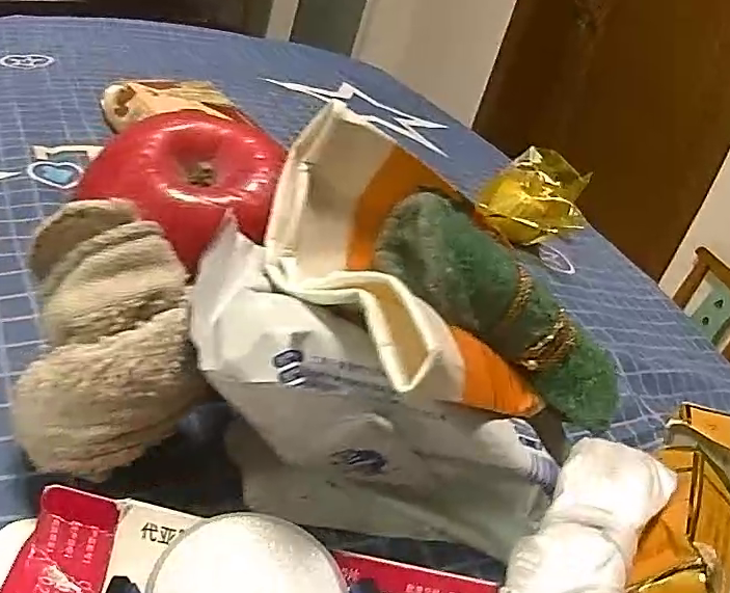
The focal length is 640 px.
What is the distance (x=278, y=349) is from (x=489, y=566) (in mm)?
91

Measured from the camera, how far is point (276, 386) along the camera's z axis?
0.405ft

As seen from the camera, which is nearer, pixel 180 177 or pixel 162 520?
pixel 162 520

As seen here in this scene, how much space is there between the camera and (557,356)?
17.6 cm

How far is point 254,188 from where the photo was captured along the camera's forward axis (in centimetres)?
17.3

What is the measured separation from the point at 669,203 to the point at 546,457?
71.62 inches

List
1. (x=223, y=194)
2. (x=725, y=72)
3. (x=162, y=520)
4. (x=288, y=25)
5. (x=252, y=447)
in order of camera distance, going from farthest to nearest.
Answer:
(x=288, y=25), (x=725, y=72), (x=223, y=194), (x=252, y=447), (x=162, y=520)

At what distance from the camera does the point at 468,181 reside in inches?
17.51

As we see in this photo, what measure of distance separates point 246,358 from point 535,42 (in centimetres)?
214.7

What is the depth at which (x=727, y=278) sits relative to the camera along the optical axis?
4.481 feet

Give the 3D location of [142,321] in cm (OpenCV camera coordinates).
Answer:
(-4.6, 0.4, 12.8)

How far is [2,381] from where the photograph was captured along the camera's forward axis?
159mm

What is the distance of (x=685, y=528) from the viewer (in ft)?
0.439

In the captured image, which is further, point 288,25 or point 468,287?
point 288,25

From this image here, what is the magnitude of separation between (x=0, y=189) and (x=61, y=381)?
6.57 inches

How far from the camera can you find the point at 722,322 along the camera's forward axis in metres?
1.360

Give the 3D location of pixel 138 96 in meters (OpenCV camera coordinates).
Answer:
(-0.116, -0.114, 0.321)

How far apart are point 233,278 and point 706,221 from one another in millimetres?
1600

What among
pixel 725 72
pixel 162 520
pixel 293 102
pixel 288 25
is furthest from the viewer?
pixel 288 25

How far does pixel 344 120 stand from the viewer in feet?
0.504

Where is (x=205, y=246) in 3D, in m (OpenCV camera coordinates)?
(-0.041, -0.014, 0.163)

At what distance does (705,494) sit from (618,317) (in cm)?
21.6

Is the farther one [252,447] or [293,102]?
[293,102]
